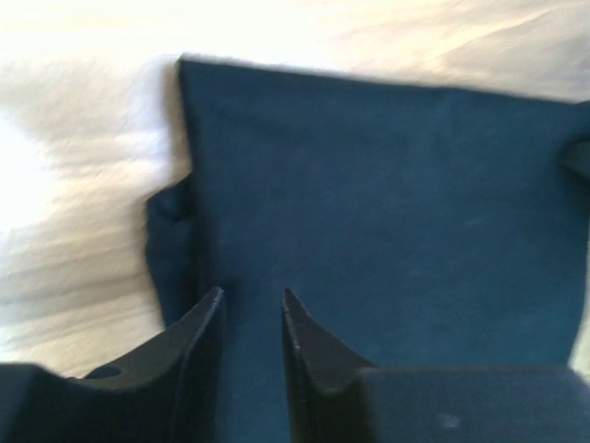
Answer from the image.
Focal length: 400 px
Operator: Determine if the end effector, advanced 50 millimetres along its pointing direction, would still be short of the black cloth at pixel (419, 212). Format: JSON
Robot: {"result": true}
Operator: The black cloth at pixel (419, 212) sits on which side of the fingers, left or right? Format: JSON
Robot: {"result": "right"}
